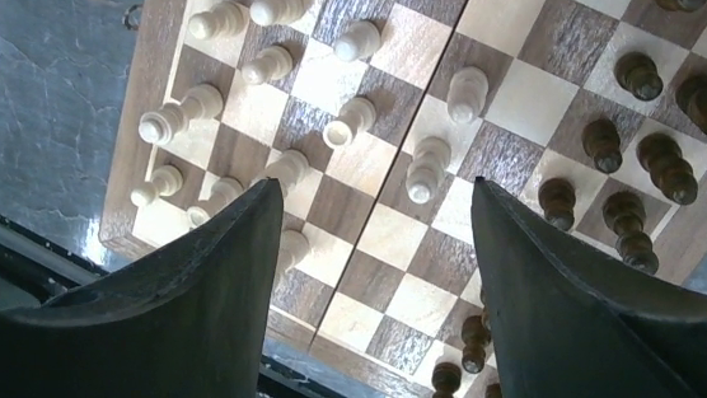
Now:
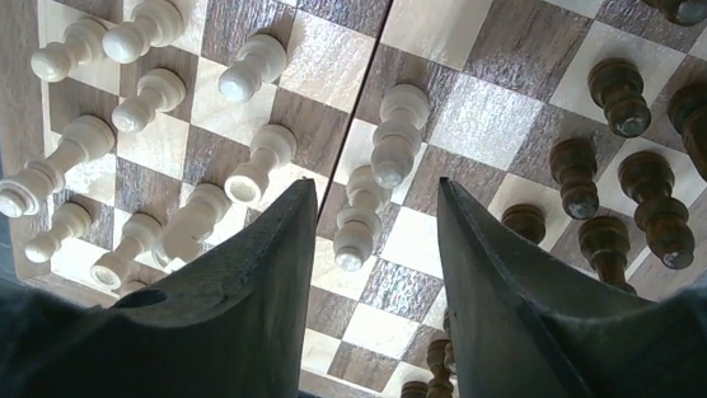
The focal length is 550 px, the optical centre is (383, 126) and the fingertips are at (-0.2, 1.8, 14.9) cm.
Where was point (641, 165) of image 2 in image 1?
[654, 141]
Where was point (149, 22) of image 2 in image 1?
[282, 2]
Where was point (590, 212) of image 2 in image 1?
[614, 168]
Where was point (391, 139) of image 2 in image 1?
[455, 112]
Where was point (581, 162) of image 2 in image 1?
[608, 133]
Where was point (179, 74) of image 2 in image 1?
[291, 51]
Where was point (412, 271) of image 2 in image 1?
[457, 241]
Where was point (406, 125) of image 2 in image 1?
[468, 101]
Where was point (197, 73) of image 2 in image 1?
[305, 52]
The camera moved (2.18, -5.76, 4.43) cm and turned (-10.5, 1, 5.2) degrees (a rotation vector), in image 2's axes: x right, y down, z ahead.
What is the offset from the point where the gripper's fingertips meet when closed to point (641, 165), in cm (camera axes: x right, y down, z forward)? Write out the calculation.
Match in image 1: (654, 141)
Lens distortion: small
With the camera's turn undone = (654, 141) rotated by (10.5, -1, -5.2) degrees = (642, 15)
Shift in y = 15 - 165 = -150 px
Pixels from centre = 15 - 126 = -111 px
Depth = (focal length * move down - pixels from centre * move ahead) / shift = (550 * (-5.76) - (-111) * 4.43) / (-150) = (-3168 - (-491.73)) / (-150) = -2676.27 / (-150) = 17.8 cm
Right of the camera = (x - centre x) * depth / focal length = (641 - 383) * 17.8 / 550 = 8.3 cm
Down from the camera = (y - centre y) * depth / focal length = (165 - 126) * 17.8 / 550 = 1.3 cm
From the fingertips = (right, down, depth) - fingertips = (8.3, 1.3, 17.8) - (-0.2, 1.8, 14.9) = (8.5, -0.5, 2.9) cm
Between the fingers? no
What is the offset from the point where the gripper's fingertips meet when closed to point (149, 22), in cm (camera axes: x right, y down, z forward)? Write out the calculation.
Match in image 1: (282, 2)
Lens distortion: small
With the camera's turn undone = (282, 2) rotated by (10.5, -1, -5.2) degrees = (249, -99)
Shift in y = -99 - 22 = -121 px
Pixels from centre = -99 - 126 = -225 px
Depth = (focal length * move down - pixels from centre * move ahead) / shift = (550 * (-5.76) - (-225) * 4.43) / (-121) = (-3168 - (-996.75)) / (-121) = -2171.25 / (-121) = 17.9 cm
Right of the camera = (x - centre x) * depth / focal length = (149 - 383) * 17.9 / 550 = -7.6 cm
Down from the camera = (y - centre y) * depth / focal length = (22 - 126) * 17.9 / 550 = -3.4 cm
From the fingertips = (right, down, depth) - fingertips = (-7.6, -3.4, 17.9) - (-0.2, 1.8, 14.9) = (-7.4, -5.2, 3.0) cm
Between the fingers? no
